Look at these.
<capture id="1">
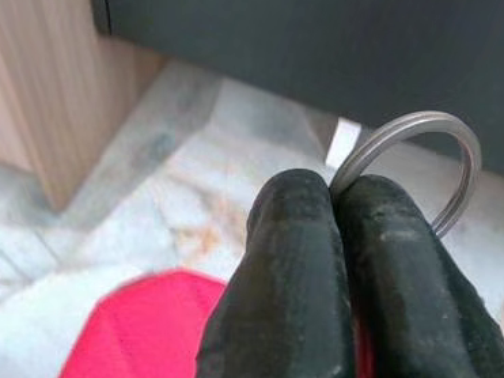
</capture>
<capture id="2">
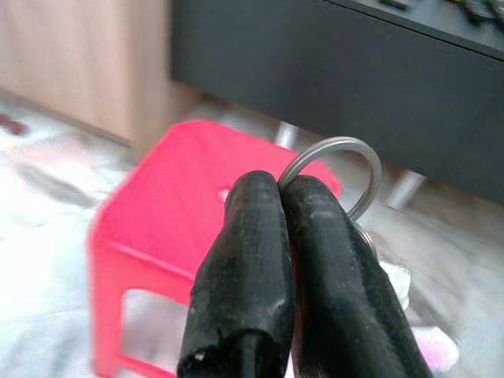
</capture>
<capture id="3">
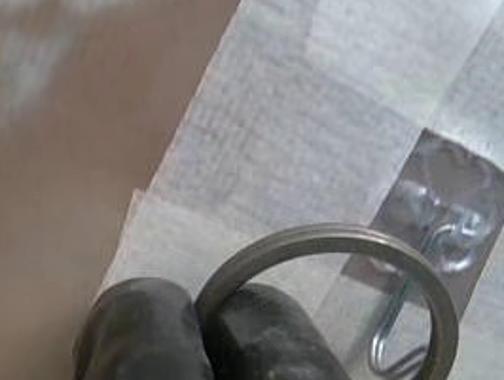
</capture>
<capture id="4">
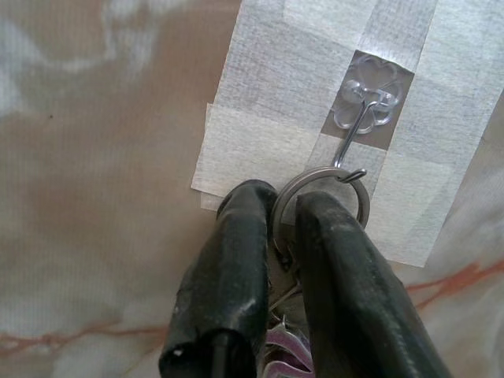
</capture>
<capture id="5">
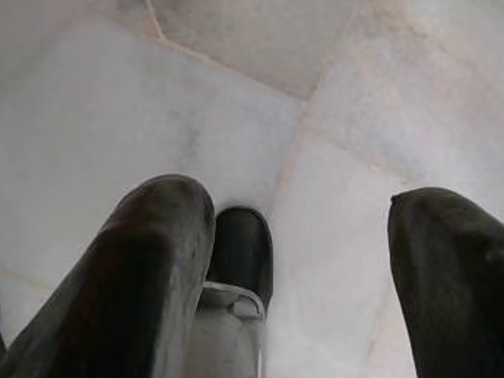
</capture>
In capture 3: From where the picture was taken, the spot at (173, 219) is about 118 mm away.
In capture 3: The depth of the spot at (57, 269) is 113 mm.
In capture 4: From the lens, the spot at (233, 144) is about 104 mm away.
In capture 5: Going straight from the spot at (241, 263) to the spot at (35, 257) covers 230 mm.
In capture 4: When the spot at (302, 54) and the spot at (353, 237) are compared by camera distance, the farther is the spot at (302, 54).
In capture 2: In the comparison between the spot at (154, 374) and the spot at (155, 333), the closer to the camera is the spot at (154, 374).
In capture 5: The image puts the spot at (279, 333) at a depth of 655 mm.
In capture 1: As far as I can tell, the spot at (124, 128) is 987 mm from the camera.
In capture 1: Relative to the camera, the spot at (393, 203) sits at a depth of 78 mm.
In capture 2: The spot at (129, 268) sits 401 mm from the camera.
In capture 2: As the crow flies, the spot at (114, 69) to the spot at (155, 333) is 612 mm.
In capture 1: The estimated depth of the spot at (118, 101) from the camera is 930 mm.
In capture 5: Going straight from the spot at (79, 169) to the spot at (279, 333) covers 281 mm.
